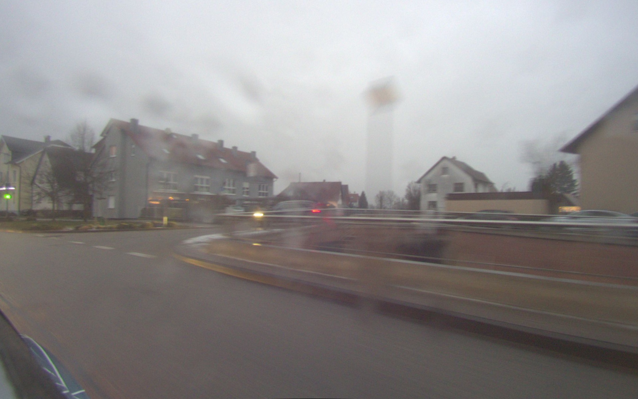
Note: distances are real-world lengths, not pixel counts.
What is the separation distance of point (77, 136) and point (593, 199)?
43.0m

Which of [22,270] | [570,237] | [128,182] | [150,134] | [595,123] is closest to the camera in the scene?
[570,237]

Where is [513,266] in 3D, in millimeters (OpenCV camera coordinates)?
(8686, 2874, 14426)

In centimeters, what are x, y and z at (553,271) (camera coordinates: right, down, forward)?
(947, 282, 1309)

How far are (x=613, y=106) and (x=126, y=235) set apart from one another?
33796 millimetres

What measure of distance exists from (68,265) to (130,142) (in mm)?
33261

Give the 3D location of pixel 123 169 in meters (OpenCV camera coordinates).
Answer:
(-21.34, -3.18, 37.09)

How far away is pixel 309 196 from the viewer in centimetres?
6809

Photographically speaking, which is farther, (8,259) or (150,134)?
(150,134)

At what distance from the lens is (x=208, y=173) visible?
41486 mm

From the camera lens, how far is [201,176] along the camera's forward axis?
134ft

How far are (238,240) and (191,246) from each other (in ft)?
8.28

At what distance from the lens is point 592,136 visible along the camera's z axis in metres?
26.7

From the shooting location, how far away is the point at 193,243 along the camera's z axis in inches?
424

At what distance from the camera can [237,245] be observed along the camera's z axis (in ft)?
26.6

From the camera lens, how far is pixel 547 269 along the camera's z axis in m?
13.3

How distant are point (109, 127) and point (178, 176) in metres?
9.68

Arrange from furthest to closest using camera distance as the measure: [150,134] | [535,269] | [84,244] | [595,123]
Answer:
[150,134] → [595,123] → [535,269] → [84,244]

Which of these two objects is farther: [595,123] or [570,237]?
[595,123]

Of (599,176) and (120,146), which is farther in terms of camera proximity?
(120,146)

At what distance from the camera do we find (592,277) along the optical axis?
39.5 feet

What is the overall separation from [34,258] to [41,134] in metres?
66.3

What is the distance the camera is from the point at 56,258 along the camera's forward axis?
29.6ft
